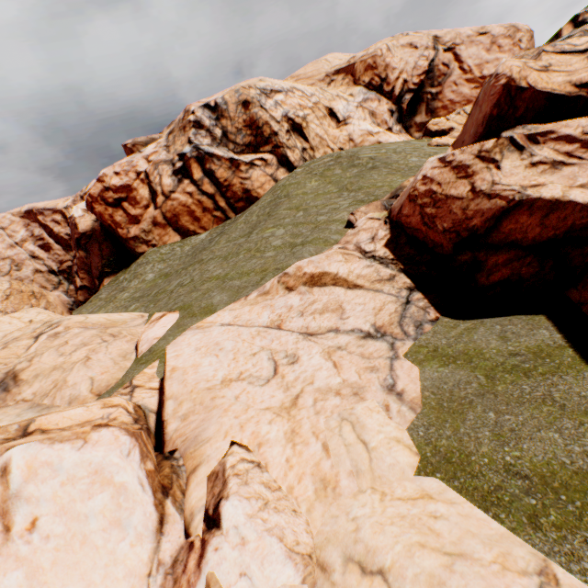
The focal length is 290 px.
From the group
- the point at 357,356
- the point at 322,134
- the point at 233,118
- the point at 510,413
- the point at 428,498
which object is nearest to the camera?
the point at 428,498

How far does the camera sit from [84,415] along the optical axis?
6.92 m

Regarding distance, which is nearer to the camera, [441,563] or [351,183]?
[441,563]

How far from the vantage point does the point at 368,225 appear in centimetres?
1271

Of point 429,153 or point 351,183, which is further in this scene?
point 429,153

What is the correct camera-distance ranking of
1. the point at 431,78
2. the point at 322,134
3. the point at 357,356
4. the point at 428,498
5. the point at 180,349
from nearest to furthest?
the point at 428,498, the point at 357,356, the point at 180,349, the point at 322,134, the point at 431,78

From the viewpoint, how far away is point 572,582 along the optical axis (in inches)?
140

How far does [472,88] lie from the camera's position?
45250mm

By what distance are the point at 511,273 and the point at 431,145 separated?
1089 inches

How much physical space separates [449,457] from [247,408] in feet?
14.3

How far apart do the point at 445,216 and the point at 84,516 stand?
1120cm

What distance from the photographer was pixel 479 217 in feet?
28.4

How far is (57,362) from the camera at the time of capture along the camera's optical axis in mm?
12633

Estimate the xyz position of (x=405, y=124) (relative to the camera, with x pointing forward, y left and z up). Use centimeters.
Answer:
(4753, -1805, 2740)

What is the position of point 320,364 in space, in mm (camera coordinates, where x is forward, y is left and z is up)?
(8414, -749, -2011)

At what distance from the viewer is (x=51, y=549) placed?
429 centimetres

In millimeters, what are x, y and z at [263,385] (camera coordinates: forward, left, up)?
(7844, 821, -2439)

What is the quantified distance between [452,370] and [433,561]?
442 cm

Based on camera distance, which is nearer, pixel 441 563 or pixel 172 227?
pixel 441 563

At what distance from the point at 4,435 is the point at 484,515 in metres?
9.17

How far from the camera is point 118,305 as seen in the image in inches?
1037

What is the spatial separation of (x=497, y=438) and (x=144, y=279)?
31210mm

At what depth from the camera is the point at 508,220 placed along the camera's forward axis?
8.11m
